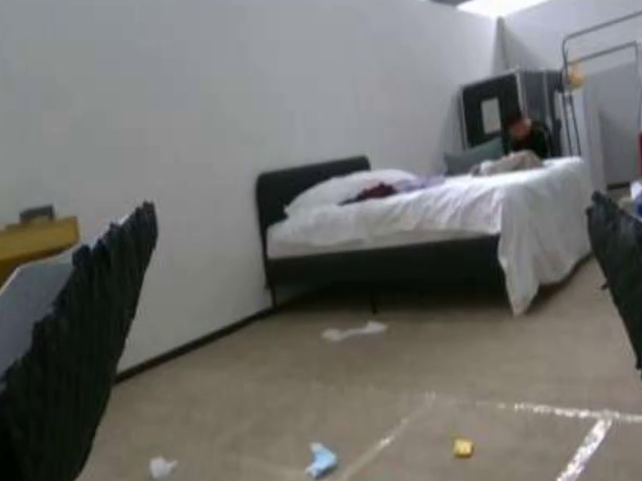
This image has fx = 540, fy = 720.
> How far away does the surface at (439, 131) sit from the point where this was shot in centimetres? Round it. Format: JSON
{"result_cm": 610}
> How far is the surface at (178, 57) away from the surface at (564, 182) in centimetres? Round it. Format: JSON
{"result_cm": 265}
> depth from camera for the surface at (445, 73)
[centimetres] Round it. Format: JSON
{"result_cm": 634}
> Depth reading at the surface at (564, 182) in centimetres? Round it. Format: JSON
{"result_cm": 335}
